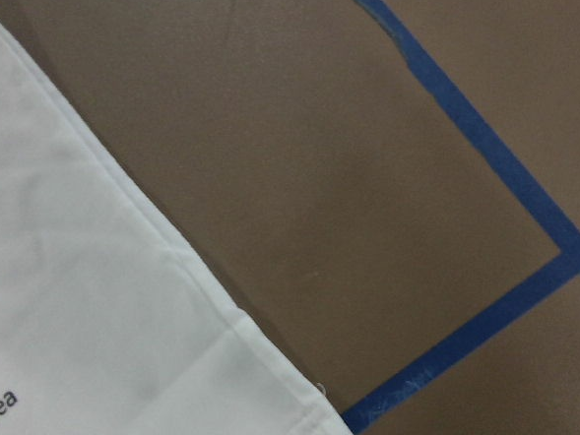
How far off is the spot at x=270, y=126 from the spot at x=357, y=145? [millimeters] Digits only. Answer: 39
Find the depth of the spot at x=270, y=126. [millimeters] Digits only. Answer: 200
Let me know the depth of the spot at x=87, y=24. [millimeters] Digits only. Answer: 216
